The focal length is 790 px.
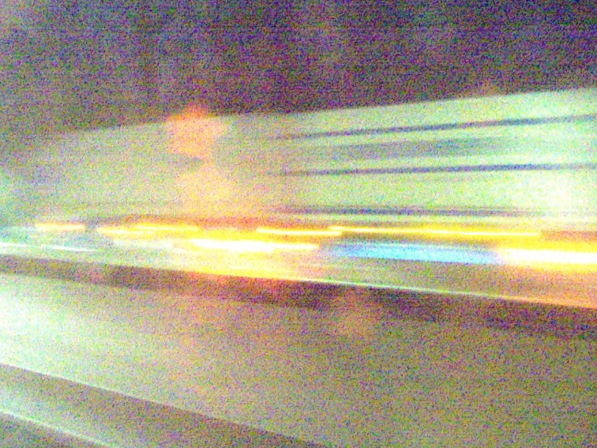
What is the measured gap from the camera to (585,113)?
50.3 ft

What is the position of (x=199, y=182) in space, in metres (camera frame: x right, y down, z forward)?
(-2.77, -1.11, 21.74)

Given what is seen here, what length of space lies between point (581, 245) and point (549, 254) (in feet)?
2.06

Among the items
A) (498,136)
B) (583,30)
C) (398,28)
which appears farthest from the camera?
(398,28)

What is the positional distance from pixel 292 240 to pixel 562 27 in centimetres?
817

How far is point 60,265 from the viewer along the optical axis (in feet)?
26.0

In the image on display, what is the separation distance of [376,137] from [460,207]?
2596 millimetres

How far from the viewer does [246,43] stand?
7689cm

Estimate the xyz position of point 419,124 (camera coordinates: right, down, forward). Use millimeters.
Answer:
(2671, -2147, 17513)

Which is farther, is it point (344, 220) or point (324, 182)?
point (324, 182)

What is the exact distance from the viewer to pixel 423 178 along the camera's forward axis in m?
17.5

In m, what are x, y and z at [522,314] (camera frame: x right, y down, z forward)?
(4.45, 1.74, 16.14)

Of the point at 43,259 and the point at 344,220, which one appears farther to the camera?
the point at 344,220

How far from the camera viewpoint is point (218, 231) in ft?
69.6

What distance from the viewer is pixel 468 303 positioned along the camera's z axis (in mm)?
16848

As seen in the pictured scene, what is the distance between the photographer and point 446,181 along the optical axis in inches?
675

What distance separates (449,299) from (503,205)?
2283mm

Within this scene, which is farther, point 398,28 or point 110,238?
point 398,28

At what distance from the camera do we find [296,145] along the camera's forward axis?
19.7 meters

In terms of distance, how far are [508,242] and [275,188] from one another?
6250 mm

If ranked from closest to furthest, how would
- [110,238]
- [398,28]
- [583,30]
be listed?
[583,30], [110,238], [398,28]

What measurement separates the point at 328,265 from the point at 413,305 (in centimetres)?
1190

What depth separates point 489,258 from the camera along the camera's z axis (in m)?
16.6
